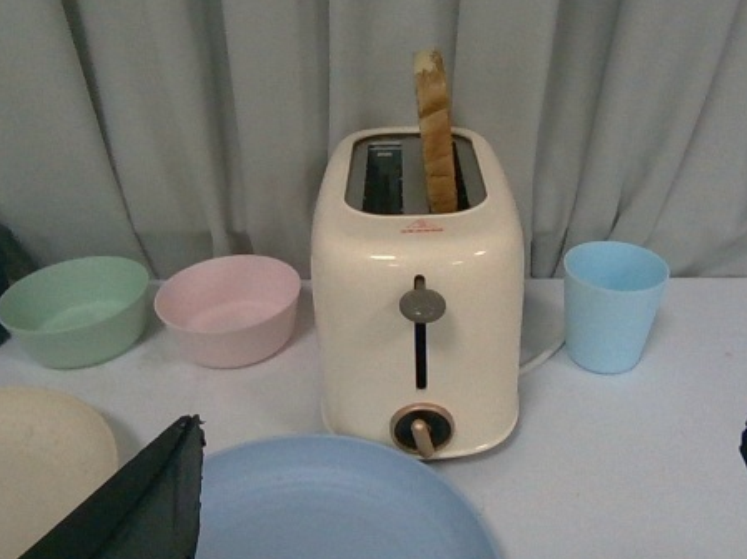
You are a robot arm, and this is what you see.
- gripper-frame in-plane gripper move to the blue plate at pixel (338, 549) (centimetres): left by 4.0, down by 25.5
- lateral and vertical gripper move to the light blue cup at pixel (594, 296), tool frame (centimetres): right by 13.5, down by 18.4
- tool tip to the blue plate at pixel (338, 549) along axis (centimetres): 17.0
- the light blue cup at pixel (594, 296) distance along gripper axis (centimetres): 32.7
